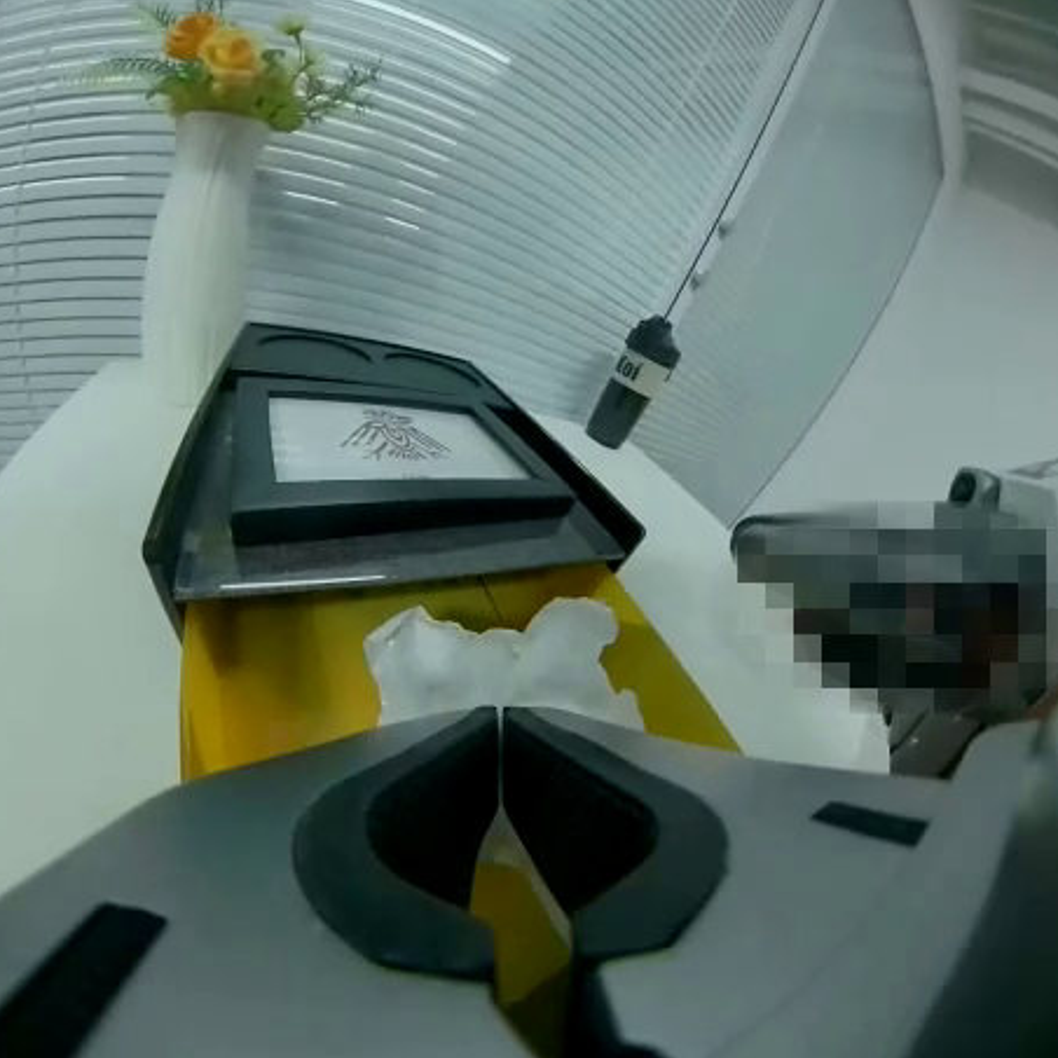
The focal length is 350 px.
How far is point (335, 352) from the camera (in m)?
0.22
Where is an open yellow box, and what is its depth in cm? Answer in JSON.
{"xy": [253, 694], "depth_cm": 11.5}
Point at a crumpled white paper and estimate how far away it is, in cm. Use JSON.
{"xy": [495, 649], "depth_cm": 12.3}
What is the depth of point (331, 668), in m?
0.14
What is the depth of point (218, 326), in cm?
21.7
